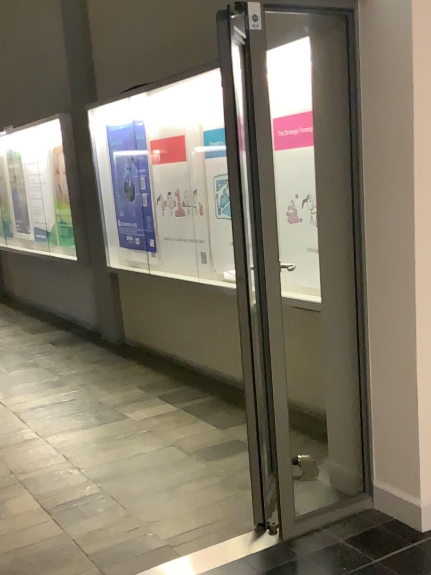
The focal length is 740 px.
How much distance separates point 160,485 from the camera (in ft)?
12.2

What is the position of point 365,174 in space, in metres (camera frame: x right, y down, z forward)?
(0.62, -0.47, 3.07)

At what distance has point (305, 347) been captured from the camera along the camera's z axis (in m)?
4.42

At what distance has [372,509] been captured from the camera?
3.25m

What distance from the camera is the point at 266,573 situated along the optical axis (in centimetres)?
278

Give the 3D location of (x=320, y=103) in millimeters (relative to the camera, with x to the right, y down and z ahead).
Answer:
(457, -801, 3272)

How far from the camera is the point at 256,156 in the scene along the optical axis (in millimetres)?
2902

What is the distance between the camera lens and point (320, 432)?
4.18m

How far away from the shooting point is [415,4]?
2.77 metres

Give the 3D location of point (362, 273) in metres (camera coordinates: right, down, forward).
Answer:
(0.64, -0.06, 3.22)

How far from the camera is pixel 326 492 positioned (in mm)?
3412

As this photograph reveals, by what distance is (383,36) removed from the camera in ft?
9.43

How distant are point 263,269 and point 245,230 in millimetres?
169

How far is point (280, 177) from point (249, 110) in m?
1.34
